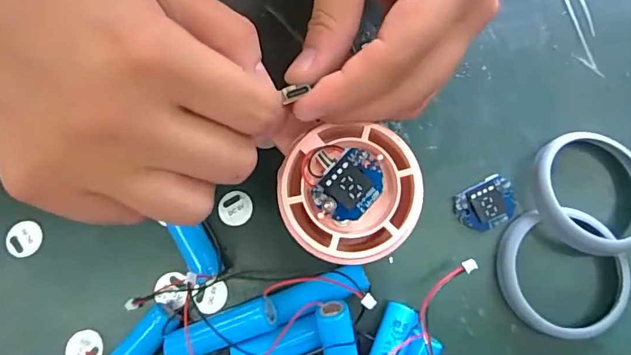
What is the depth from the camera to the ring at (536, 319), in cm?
21.2
